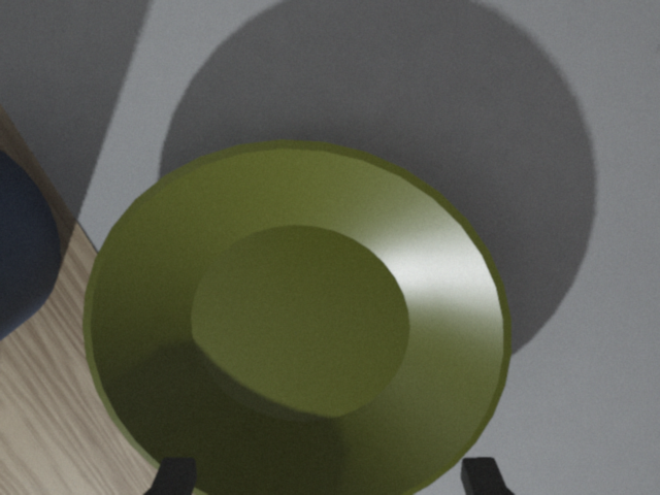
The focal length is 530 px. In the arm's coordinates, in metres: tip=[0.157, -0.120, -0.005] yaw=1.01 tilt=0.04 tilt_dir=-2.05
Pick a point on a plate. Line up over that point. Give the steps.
Plate: at (297, 324)
Spot straight below the gripper: (335, 335)
Error right in the image: about -0.016 m
Error up in the image: about 0.005 m
Image right, in the arm's axes = (cos(yaw), sin(yaw)) = (cos(1.01), sin(1.01)) = (0.532, 0.847)
Image up, in the arm's axes = (-sin(yaw), cos(yaw)) = (-0.847, 0.532)
Move = error right * image right + error up * image up = -0.016 * (0.532, 0.847) + 0.005 * (-0.847, 0.532) = (-0.013, -0.011) m
Goal = tip + move = (0.157, -0.120) + (-0.013, -0.011) = (0.144, -0.131) m
Length of the move = sqrt((-0.013)^2 + (-0.011)^2) = 0.017 m
Lined up already (within 0.02 m)? 0.017 < 0.02, so yes
